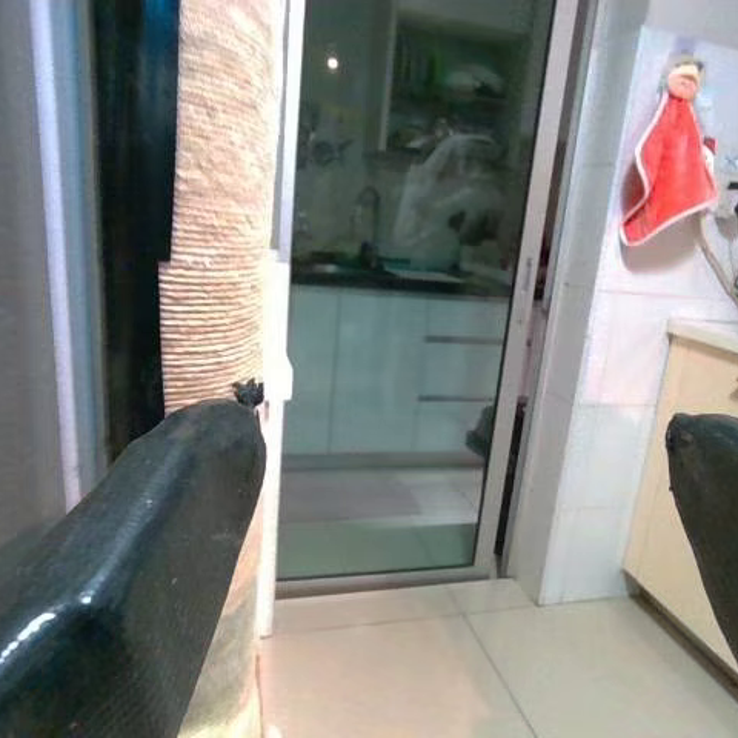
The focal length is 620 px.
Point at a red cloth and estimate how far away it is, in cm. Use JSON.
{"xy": [675, 176], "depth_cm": 119.8}
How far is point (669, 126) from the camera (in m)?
1.20
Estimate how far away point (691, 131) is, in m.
1.20
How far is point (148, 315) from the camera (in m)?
0.16
